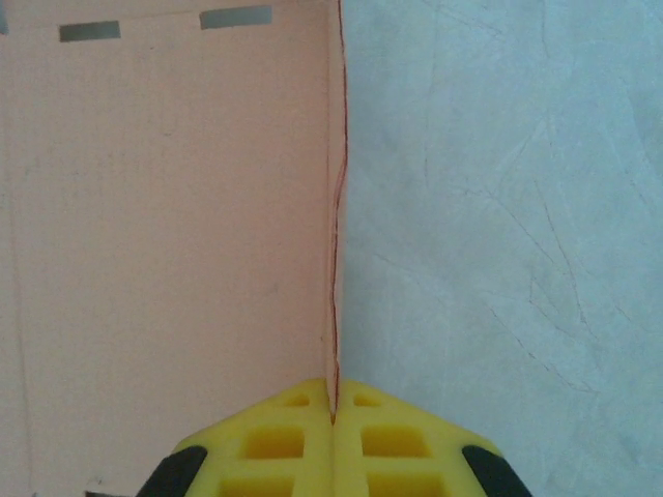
If I'm looking through this camera, how far away is the panel at [166, 237]? In centimetres, please.
Answer: 12.1 centimetres
If I'm looking through this camera, how far away is point [384, 60]? In centimetres, please.
Answer: 13.7 centimetres
If I'm looking through this camera, how far away is point [426, 315]? In centimetres, please.
Answer: 14.3 centimetres
